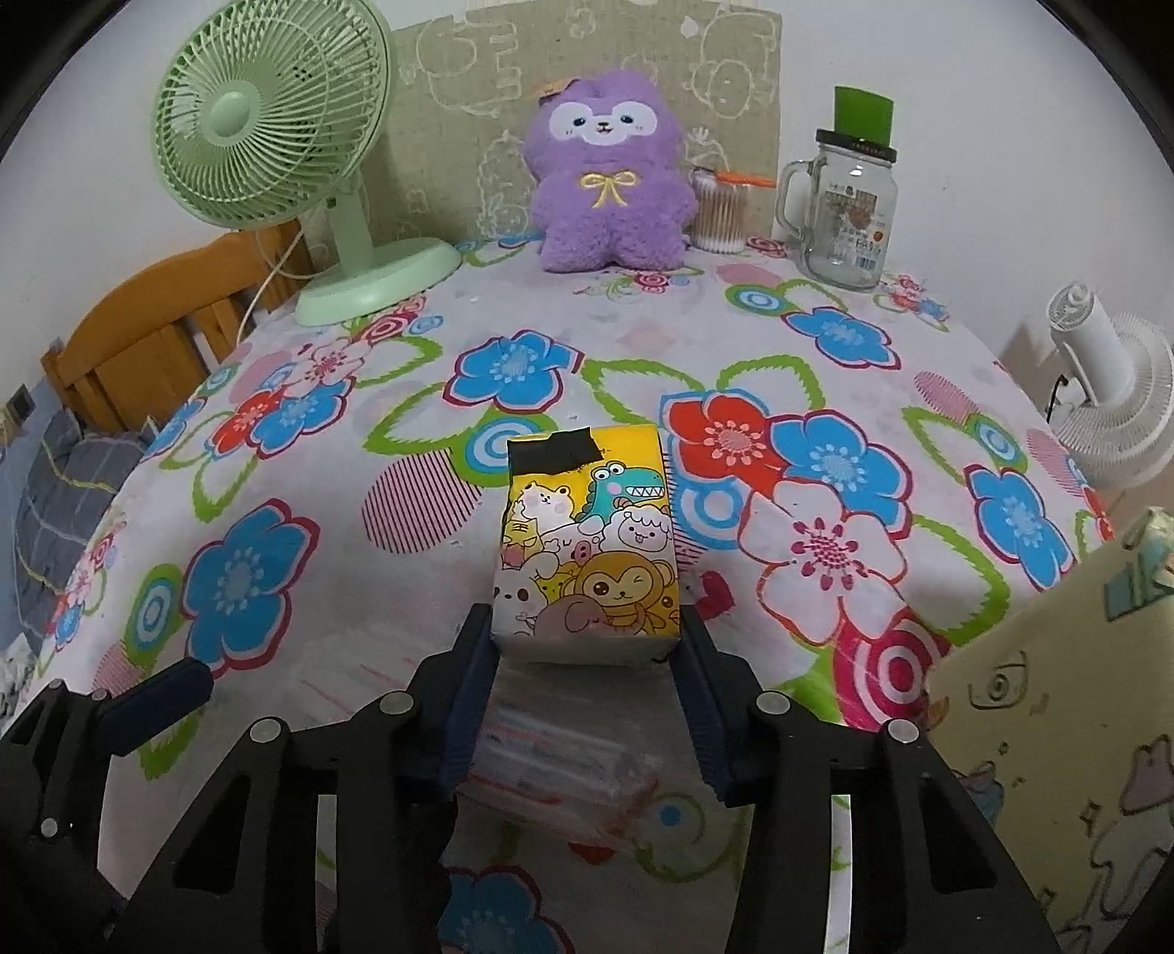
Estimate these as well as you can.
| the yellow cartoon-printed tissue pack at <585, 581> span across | 4.7 cm. |
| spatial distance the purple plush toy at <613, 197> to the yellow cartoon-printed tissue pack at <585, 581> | 31.0 cm. |
